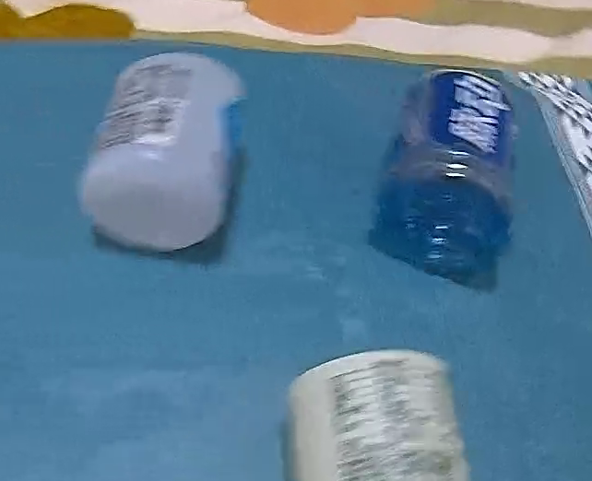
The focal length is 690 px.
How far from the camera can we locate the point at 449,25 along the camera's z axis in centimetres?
78.5

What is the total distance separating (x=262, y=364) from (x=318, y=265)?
5.8 centimetres

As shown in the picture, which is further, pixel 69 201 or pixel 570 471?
pixel 69 201

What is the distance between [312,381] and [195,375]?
2.53 inches

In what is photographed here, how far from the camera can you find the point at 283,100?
38.0 centimetres

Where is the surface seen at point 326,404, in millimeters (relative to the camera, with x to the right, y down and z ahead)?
(10, 53, 219)

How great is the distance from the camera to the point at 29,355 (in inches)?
10.33

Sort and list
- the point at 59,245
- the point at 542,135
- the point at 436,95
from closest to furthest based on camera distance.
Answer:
the point at 59,245 → the point at 436,95 → the point at 542,135

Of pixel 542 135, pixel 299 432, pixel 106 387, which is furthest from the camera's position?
pixel 542 135

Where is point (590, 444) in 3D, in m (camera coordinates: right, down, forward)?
(0.140, 0.087, 0.291)

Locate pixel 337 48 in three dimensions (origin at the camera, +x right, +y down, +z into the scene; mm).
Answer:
(47, -209, 724)

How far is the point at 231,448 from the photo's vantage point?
256mm

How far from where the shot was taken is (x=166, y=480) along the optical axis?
243 millimetres

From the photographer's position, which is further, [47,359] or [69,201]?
[69,201]

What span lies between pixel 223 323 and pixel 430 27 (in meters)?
0.600

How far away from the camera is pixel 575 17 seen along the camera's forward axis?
0.838m

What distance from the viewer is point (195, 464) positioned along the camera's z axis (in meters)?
0.249

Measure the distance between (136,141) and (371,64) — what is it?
0.671ft

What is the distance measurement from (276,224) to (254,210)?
12 millimetres

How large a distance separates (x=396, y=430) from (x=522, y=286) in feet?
0.515

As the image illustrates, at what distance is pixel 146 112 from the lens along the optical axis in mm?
275

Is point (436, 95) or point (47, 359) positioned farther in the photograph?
point (436, 95)

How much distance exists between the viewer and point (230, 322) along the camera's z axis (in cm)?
28.9
